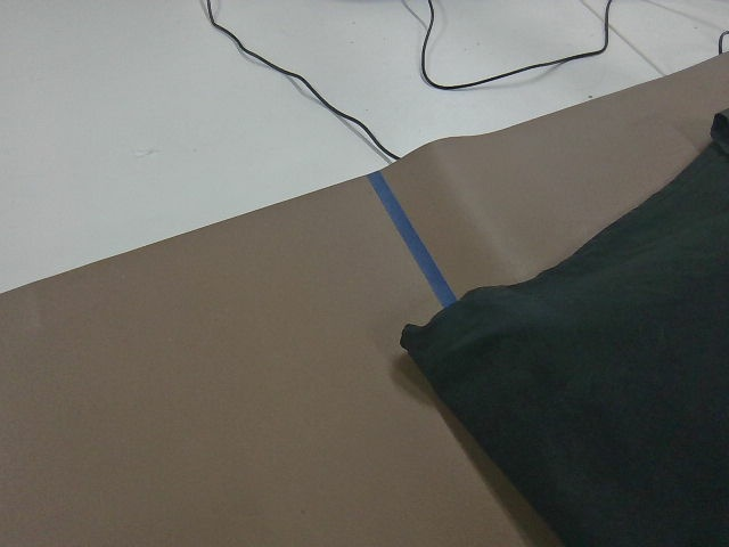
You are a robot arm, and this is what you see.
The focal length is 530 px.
Prompt: Does pixel 279,220 appear deeper in the image than pixel 222,435? True or false?
Response: True.

Prompt: the camera and pixel 480,229 more than 30 cm apart? True or false?
Response: True.

Prompt: Given pixel 411,365 and pixel 399,519, return the one farther from the camera.
Response: It would be pixel 411,365.

Prompt: Is pixel 422,352 in front of pixel 14,33, as seen from the camera? True or false?
Response: True.

